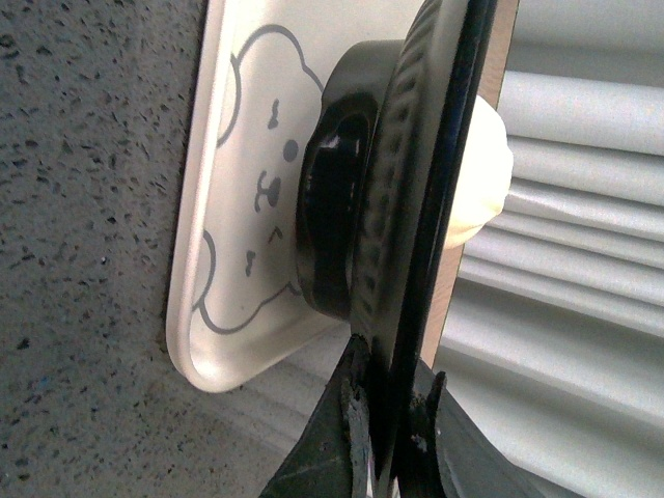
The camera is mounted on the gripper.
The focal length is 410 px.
Range to the spot at pixel (159, 94)?
About 10.7 cm from the camera.
Taking 80 cm as the threshold, is the spot at pixel (576, 265) beyond it from the camera?
Nope
What's the as-the-crow-flies distance from the spot at pixel (521, 176) to the spot at pixel (648, 43)?
~14.0 cm
the camera and the spot at pixel (581, 310) less than 70 cm apart?
Yep
Identify whichever of the spot at pixel (338, 447) and the spot at pixel (521, 176) lies farther from the camera.
The spot at pixel (521, 176) is further away.
At what distance from the camera does the spot at pixel (648, 43) appear?
Looks like 33.6 cm.
